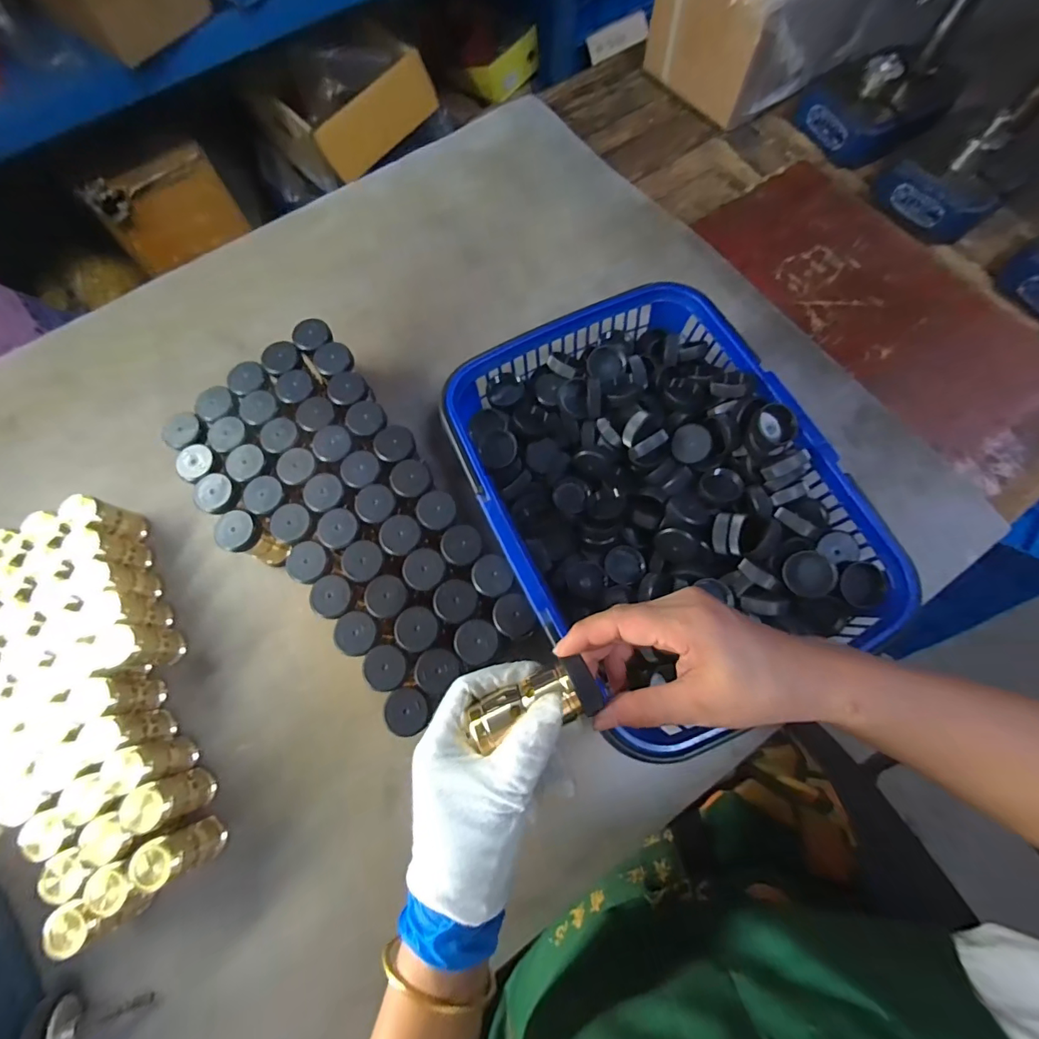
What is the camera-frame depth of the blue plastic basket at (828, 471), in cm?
41.0
